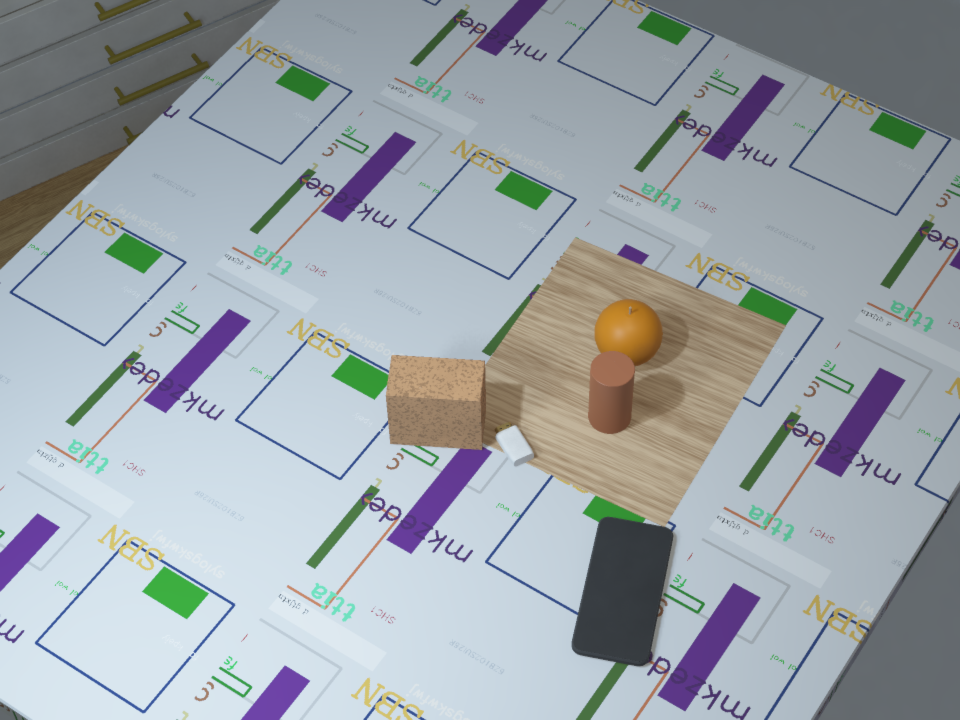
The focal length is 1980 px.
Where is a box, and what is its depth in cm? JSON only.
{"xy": [436, 402], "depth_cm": 197.8}
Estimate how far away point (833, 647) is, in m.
1.896
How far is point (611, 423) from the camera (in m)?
2.033
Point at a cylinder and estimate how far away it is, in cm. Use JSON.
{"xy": [611, 392], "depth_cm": 198.9}
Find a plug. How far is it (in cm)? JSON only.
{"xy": [513, 444], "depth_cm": 202.7}
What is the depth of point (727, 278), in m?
2.170
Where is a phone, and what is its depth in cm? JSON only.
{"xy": [622, 591], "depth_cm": 192.7}
